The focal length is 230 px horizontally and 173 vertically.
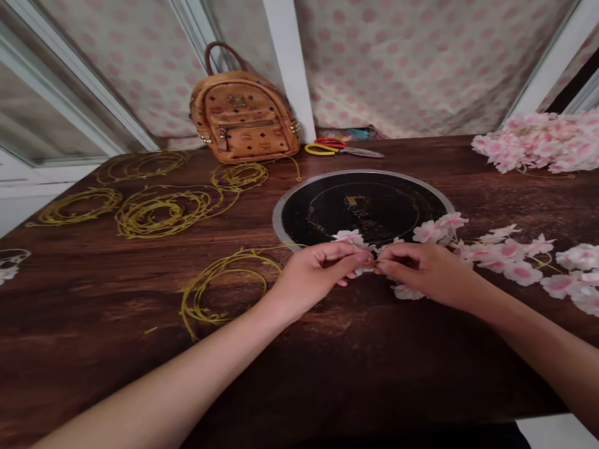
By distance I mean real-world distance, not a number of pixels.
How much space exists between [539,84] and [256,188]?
0.77 m

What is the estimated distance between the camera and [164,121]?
71.7 cm

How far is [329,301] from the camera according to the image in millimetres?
292

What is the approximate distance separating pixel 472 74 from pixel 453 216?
0.56 meters

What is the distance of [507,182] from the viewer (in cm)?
39.6

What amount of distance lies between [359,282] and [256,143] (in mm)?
430

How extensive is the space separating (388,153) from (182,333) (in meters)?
0.58

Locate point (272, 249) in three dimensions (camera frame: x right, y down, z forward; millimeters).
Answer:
(-37, 50, 369)

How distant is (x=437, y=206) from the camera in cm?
37.8

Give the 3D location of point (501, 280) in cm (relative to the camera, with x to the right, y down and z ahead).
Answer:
(26.2, 9.9, 26.1)

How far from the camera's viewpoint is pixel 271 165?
1.872 ft

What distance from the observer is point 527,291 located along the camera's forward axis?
0.803 feet

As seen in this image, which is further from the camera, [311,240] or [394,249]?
[311,240]

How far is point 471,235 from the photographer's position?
322 millimetres

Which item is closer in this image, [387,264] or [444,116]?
[387,264]

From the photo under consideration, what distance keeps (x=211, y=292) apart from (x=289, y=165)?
0.39 metres

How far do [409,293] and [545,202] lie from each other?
0.37m

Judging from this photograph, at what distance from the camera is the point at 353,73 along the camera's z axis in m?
0.56

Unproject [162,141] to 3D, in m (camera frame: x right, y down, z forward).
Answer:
(-0.408, -0.340, 0.816)

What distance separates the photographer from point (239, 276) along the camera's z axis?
34.3 cm

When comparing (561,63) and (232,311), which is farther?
(561,63)
